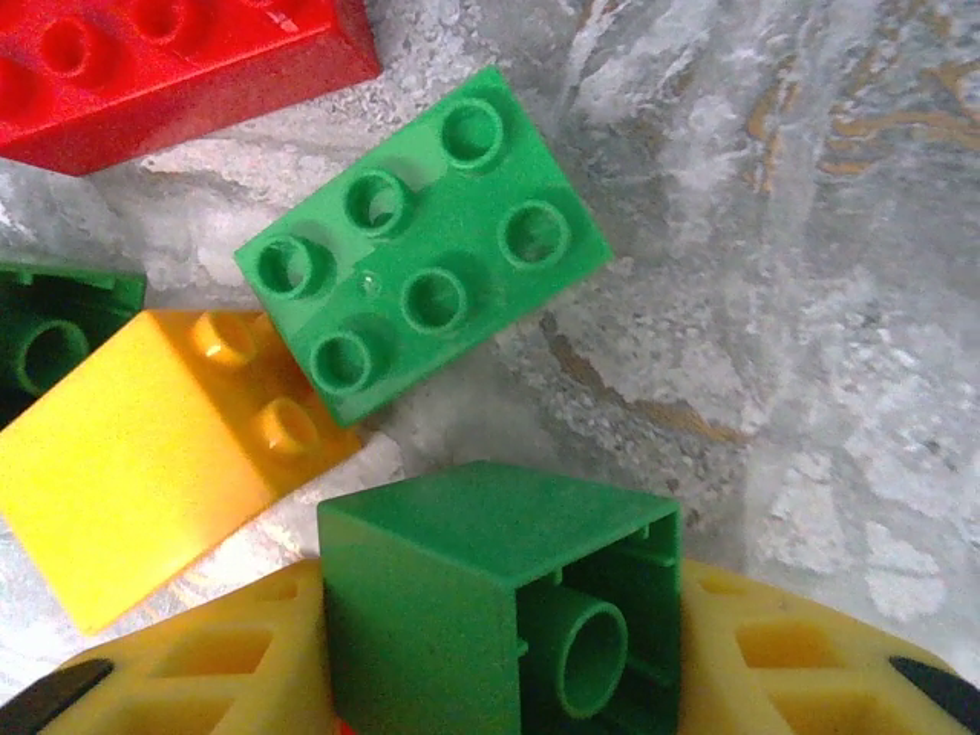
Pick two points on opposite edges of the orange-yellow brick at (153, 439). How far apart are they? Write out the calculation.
Real size ≈ 3.1 cm
Edge pixels: (93, 354), (223, 539)
Size in pixels = sqrt((223 - 93)^2 + (539 - 354)^2) = 226 px
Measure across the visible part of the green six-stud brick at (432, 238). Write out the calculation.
Real size ≈ 4.6 cm
Edge pixels: (282, 335), (553, 161)
Size in pixels = sqrt((553 - 282)^2 + (335 - 161)^2) = 322 px
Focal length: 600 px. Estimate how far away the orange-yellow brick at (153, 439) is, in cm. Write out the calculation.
Distance from the camera = focal length * real size / size in pixels = 600 * 3.1 / 226 = 8.2 cm
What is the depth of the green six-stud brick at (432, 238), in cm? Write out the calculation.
Distance from the camera = focal length * real size / size in pixels = 600 * 4.6 / 322 = 8.6 cm
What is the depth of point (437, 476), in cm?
9.7
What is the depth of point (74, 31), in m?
0.090
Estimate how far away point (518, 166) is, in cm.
8.2
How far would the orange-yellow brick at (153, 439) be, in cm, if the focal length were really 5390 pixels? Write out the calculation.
Distance from the camera = focal length * real size / size in pixels = 5390 * 3.1 / 226 = 73.9 cm
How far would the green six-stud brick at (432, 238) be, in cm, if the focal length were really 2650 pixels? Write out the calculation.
Distance from the camera = focal length * real size / size in pixels = 2650 * 4.6 / 322 = 37.9 cm
